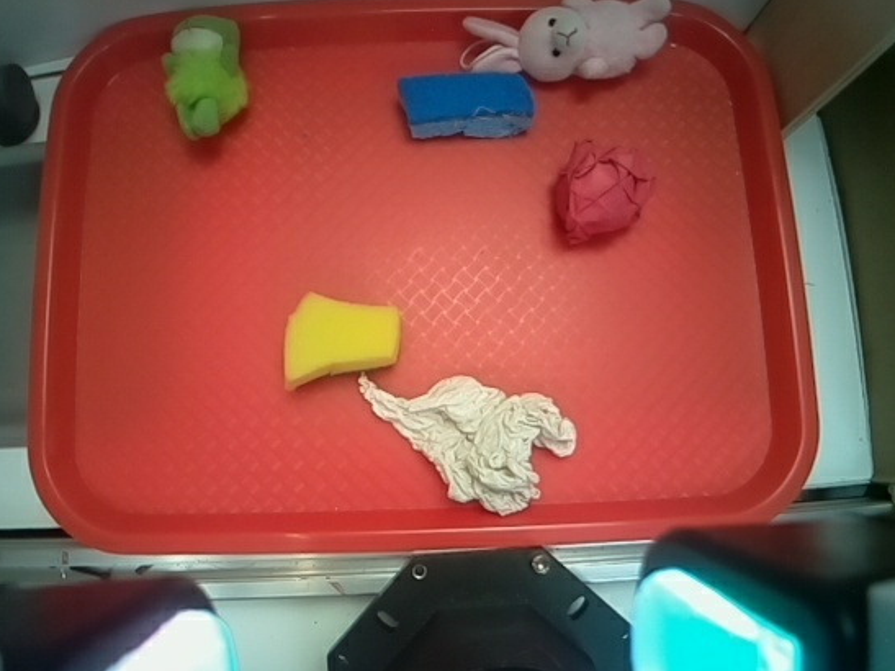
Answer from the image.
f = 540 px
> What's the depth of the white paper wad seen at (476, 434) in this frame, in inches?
11.3 in
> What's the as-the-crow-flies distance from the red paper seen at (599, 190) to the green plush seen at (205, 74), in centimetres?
22.4 cm
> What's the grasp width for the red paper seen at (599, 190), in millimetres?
49 mm
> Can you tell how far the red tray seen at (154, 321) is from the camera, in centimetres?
29.6 cm
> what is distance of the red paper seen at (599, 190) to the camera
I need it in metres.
0.287 m
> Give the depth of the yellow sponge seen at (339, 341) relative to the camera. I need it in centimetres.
28.4 cm
